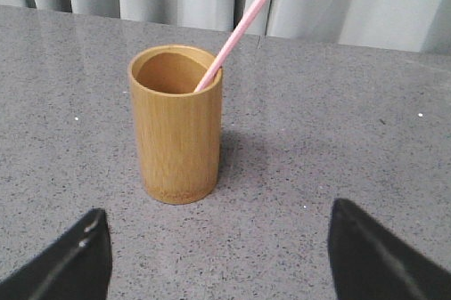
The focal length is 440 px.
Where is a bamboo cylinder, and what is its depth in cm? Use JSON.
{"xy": [176, 120], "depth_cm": 34.7}
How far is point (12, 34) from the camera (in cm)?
66.5
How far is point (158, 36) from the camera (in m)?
0.679
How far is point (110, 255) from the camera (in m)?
0.110
